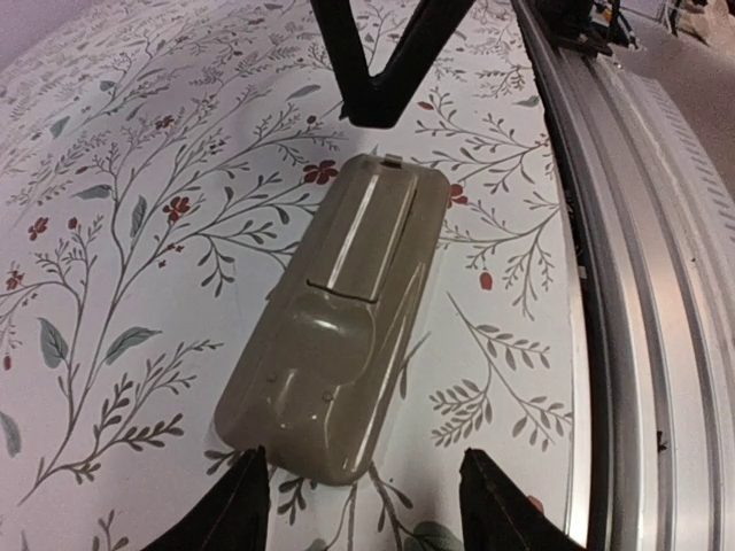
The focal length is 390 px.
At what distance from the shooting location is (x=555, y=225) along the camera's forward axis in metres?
0.171

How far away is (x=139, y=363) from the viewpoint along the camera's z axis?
0.130m

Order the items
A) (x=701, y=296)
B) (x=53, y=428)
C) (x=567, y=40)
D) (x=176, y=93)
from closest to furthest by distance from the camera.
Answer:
(x=53, y=428) < (x=701, y=296) < (x=176, y=93) < (x=567, y=40)

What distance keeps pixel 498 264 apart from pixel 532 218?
36 millimetres

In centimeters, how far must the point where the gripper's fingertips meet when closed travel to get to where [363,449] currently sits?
0.7

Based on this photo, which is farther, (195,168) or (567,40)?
(567,40)

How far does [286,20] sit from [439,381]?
352 mm

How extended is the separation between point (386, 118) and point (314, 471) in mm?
113

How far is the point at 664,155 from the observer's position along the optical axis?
0.208 metres

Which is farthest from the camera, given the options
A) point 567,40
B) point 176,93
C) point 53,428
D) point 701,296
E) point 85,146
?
point 567,40

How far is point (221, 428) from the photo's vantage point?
0.104 m

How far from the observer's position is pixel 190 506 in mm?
103

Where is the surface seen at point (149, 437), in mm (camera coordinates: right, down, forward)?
(-75, 59, 115)

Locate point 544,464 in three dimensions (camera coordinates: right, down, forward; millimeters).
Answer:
(61, 65, 111)

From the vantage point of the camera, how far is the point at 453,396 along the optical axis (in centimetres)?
12.6

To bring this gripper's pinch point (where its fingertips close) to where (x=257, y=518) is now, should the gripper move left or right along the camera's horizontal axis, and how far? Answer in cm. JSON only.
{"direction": "left", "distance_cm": 2.6}

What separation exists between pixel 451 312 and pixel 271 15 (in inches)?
13.97

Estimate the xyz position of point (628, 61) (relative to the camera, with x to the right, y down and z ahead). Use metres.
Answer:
(0.270, -0.213, 0.298)

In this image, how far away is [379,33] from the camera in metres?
0.295

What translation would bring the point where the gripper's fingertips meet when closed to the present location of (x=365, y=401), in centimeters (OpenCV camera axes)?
(0.0, -1.5, 1.2)

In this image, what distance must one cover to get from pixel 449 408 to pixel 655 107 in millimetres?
307

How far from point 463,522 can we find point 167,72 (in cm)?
34.5

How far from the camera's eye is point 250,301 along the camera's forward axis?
0.482 ft

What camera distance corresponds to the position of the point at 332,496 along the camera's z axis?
107 millimetres

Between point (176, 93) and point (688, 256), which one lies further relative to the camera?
point (176, 93)

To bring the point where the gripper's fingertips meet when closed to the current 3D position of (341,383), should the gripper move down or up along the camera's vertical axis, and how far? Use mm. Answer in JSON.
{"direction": "up", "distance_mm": 20}
